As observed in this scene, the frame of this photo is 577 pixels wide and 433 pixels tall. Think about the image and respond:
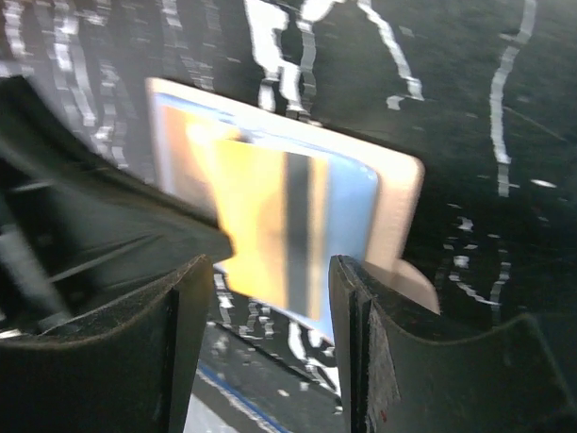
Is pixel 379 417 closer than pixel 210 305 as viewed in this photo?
Yes

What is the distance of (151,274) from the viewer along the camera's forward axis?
175 mm

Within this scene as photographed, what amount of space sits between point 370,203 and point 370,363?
0.211ft

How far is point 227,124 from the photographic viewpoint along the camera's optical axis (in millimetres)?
169

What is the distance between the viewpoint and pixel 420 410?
0.060 m

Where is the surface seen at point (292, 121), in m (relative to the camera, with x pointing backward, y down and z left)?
(-0.149, -0.038, -0.002)

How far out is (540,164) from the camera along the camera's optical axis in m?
0.098

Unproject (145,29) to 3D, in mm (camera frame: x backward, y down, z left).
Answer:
(-196, -99, 76)

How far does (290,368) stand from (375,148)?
0.512 ft

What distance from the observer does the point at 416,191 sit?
0.412ft

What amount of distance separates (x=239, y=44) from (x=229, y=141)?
0.133 feet

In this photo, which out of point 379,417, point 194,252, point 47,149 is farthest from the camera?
point 194,252

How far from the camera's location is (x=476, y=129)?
0.106 metres

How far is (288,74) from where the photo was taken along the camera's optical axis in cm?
14.4

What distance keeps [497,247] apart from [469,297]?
2.2 centimetres

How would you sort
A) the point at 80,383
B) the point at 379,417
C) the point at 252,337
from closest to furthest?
1. the point at 80,383
2. the point at 379,417
3. the point at 252,337

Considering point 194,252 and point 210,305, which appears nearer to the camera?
point 194,252

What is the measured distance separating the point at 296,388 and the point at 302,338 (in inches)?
2.03

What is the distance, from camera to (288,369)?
23.0cm

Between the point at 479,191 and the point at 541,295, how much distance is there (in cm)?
3.7

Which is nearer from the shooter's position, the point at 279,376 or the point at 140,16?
the point at 140,16

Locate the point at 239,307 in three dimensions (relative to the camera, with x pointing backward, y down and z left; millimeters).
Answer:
(-238, 58, 32)

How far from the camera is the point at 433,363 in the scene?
49 mm
